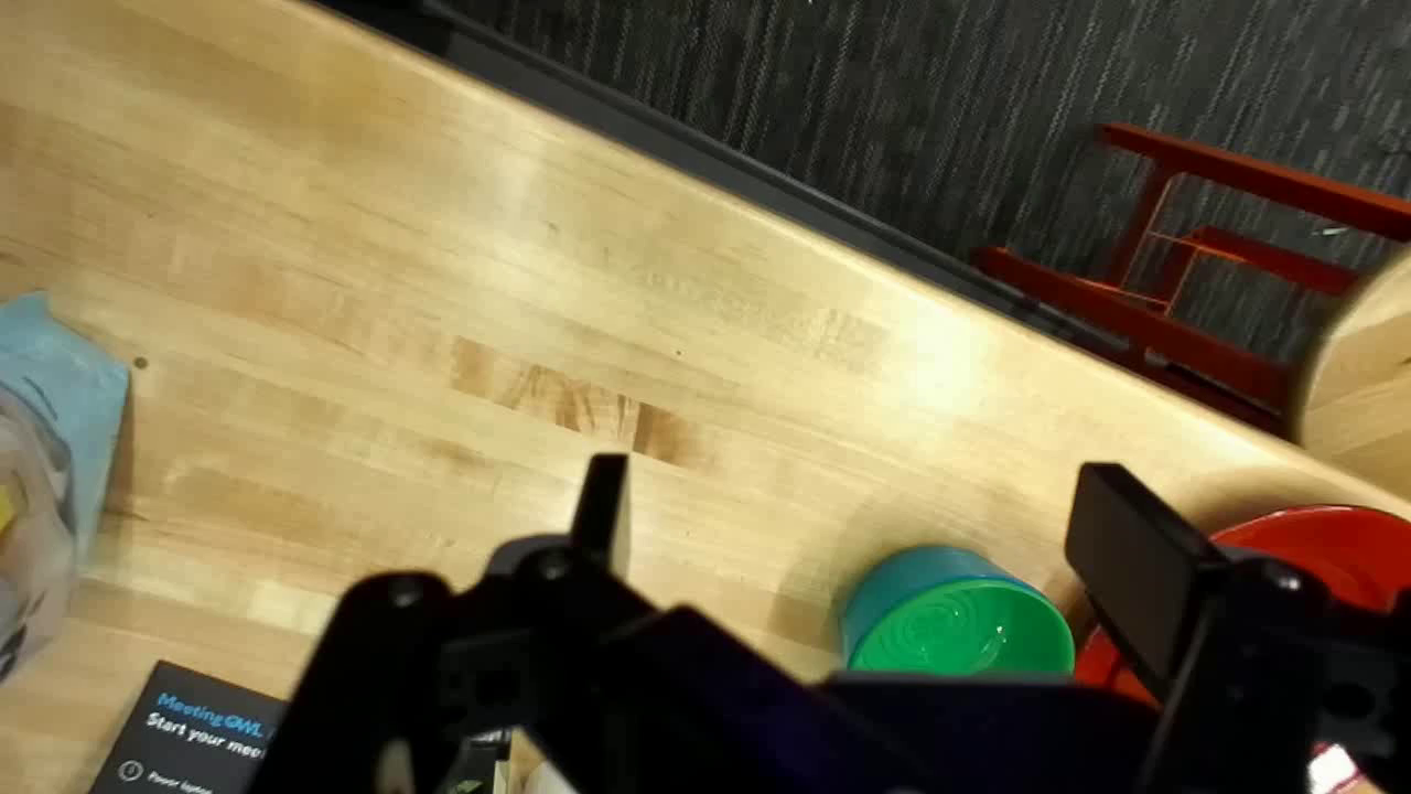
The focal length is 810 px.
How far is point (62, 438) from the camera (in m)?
0.32
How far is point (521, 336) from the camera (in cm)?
37.3
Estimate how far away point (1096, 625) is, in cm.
48.0
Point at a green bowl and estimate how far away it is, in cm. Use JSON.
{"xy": [904, 635], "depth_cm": 45.0}
